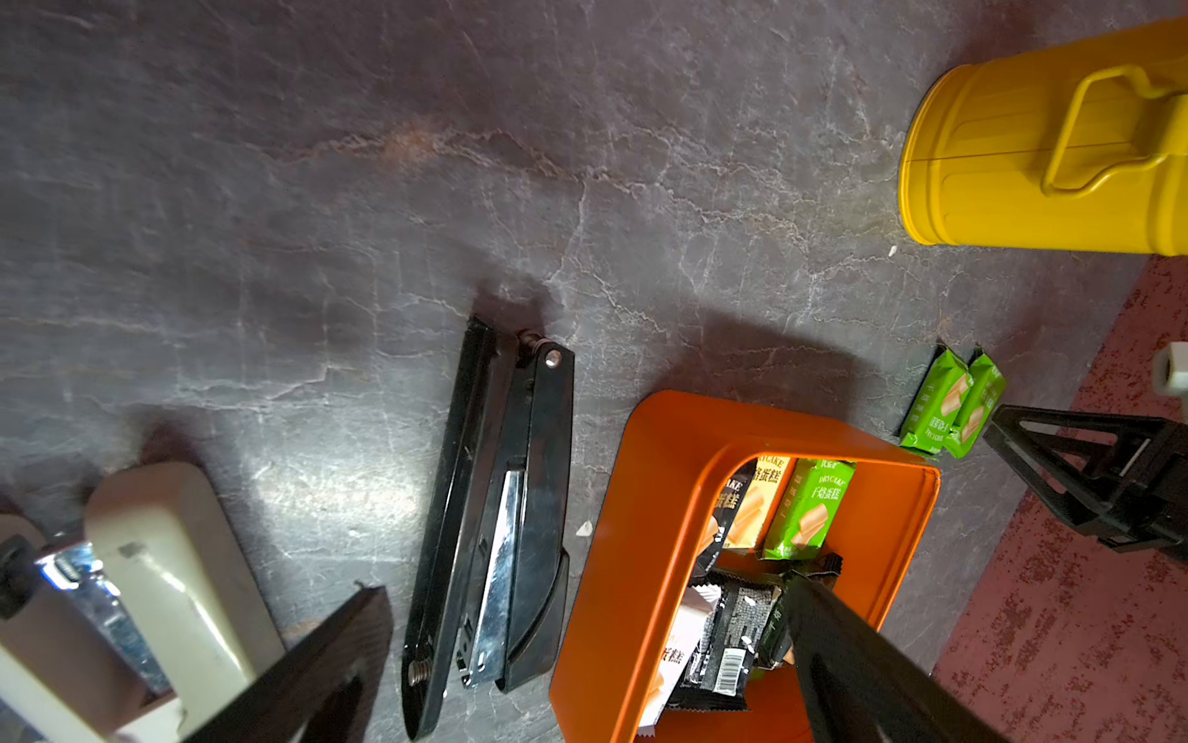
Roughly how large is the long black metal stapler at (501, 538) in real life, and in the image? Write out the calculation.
Actual span ≈ 13.7 cm
Endpoints: (474, 685), (540, 336)
Apparent span = √((540 − 474)² + (685 − 336)²) = 355 px
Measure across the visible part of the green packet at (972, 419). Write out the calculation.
Actual span ≈ 7.8 cm
Endpoints: (960, 457), (992, 362)
Apparent span = √((992 − 960)² + (457 − 362)²) = 100 px
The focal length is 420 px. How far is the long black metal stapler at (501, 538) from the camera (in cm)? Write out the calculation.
Distance = focal length × actual span ÷ apparent span = 420 × 13.7 ÷ 355 = 16.2 cm
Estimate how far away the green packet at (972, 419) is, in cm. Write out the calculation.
Distance = focal length × actual span ÷ apparent span = 420 × 7.8 ÷ 100 = 32.8 cm
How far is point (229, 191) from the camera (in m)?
0.115
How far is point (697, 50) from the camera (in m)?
0.165
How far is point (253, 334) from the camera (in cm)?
12.6
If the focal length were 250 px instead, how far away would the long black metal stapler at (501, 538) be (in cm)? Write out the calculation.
Distance = focal length × actual span ÷ apparent span = 250 × 13.7 ÷ 355 = 9.6 cm
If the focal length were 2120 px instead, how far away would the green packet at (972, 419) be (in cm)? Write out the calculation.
Distance = focal length × actual span ÷ apparent span = 2120 × 7.8 ÷ 100 = 165.4 cm
